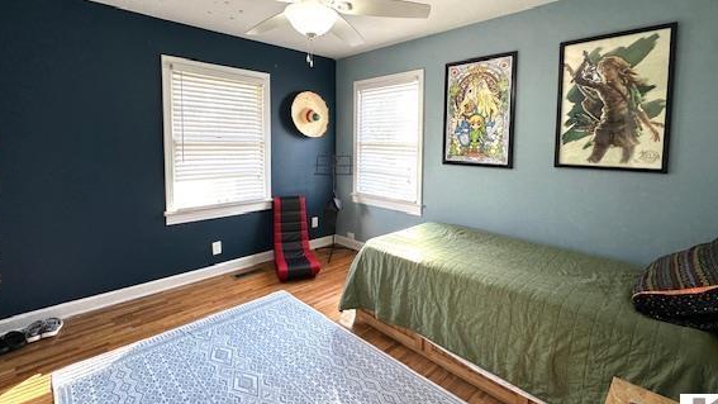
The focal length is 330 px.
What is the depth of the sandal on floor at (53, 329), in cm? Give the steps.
Edge pixels: (41, 328), (62, 328)
Real span: about 15.7 cm
Span in pixels = 62 - 41 = 21 px
Distance from the camera = focal length * real span / span in pixels = 330 * 15.7 / 21 = 246.7 cm
